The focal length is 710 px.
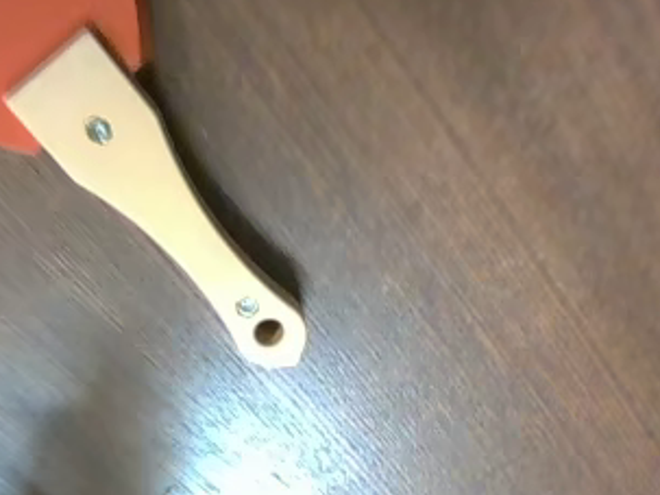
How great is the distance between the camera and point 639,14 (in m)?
0.246

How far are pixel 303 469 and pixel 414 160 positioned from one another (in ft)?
0.433

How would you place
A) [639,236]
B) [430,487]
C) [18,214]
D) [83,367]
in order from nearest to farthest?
[18,214] → [83,367] → [639,236] → [430,487]

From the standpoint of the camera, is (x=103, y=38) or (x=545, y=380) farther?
(x=545, y=380)

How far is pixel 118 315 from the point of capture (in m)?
0.249

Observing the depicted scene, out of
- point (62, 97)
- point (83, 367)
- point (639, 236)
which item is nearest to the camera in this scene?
point (62, 97)

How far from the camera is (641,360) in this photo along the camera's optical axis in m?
0.294

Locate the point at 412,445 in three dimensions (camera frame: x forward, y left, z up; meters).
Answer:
(0.290, -0.033, -0.081)

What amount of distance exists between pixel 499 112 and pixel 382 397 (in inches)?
4.50

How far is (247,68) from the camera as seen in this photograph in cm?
22.9

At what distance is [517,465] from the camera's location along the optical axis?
30.3cm

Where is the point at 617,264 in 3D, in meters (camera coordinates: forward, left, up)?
(0.277, -0.105, -0.007)

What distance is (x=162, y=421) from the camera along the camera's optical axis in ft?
0.879

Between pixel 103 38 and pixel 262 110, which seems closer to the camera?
pixel 103 38

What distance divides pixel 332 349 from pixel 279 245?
0.155 ft

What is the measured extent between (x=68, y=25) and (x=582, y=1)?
161mm

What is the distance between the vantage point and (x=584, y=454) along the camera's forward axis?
0.306 m

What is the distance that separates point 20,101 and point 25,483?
0.155 metres

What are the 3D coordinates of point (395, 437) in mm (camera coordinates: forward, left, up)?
(288, -26, -77)

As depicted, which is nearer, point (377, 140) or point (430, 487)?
point (377, 140)

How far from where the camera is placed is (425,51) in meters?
0.237

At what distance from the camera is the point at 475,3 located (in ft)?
0.772

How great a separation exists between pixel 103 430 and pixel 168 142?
12.1 cm
